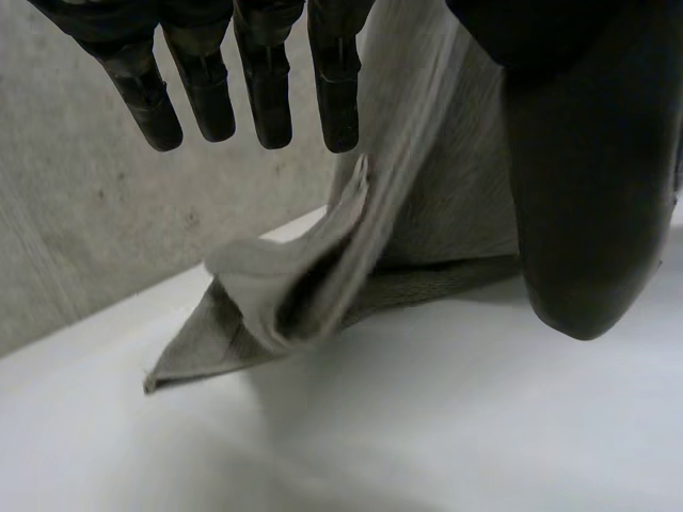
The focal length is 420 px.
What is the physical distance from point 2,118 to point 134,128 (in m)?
0.155

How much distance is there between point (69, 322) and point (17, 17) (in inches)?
15.53

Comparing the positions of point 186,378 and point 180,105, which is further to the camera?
point 180,105

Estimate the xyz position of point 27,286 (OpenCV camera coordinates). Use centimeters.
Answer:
(-40.7, 3.5, 53.6)

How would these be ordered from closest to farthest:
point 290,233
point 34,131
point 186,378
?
point 186,378 → point 34,131 → point 290,233

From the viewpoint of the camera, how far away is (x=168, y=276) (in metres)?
0.664

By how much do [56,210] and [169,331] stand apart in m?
0.275

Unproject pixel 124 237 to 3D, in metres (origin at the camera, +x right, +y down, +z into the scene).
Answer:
(-0.323, -0.033, 0.617)

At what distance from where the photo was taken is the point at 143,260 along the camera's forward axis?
0.636 metres

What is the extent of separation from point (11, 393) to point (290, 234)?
0.439 meters

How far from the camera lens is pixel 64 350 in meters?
0.473

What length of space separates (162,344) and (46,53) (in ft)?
1.419

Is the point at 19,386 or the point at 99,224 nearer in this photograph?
the point at 19,386

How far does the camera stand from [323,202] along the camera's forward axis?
890 mm

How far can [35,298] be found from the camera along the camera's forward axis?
1.781ft

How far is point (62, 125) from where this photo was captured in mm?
557

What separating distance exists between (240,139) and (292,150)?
0.384 ft

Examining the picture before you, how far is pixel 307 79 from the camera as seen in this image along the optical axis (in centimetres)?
84.7

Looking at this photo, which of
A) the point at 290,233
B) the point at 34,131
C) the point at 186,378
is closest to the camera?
the point at 186,378

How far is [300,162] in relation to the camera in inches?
33.17

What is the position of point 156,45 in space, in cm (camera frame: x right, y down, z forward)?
(-28.5, -32.9, 63.6)

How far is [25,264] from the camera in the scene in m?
0.535

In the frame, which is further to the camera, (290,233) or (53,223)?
(290,233)
